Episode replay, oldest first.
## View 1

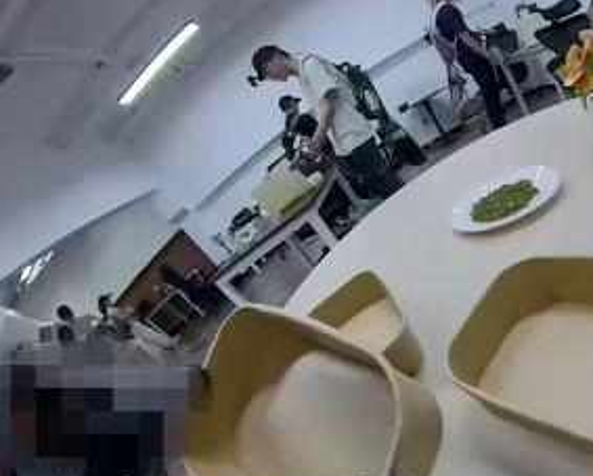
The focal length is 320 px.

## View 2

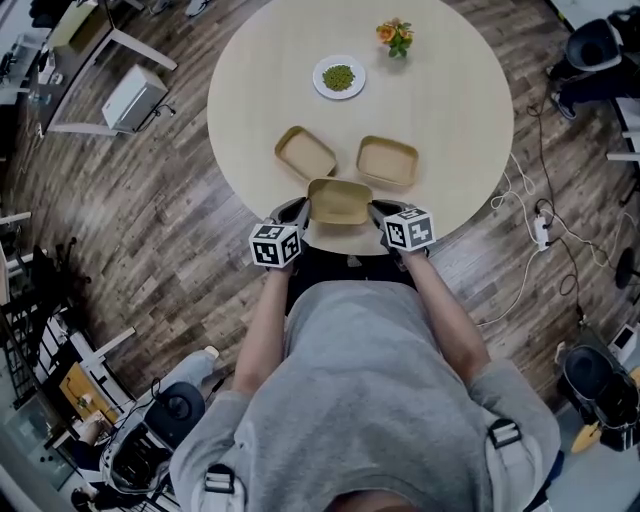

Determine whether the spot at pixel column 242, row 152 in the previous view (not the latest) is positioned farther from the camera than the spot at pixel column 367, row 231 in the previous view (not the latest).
yes
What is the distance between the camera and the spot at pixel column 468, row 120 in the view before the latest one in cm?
About 395cm from the camera.
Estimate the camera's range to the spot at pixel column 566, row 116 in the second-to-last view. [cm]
Estimated at 48cm.
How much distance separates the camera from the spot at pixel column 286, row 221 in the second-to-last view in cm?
Its depth is about 179cm.
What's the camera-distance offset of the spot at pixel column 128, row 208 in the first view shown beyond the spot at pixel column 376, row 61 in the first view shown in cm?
Depth difference is 101cm.
